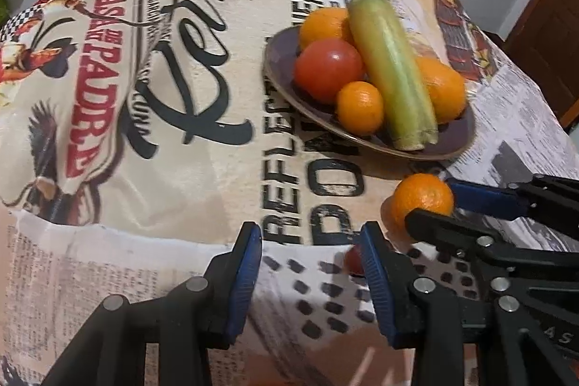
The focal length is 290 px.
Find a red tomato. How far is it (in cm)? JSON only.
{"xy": [328, 65], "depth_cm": 18.0}
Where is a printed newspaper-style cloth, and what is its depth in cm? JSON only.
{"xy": [110, 150], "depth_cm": 14.7}
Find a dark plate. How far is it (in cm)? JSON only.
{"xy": [281, 50], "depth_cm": 23.2}
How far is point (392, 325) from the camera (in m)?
0.067
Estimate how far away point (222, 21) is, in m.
0.263
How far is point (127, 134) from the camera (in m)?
0.156
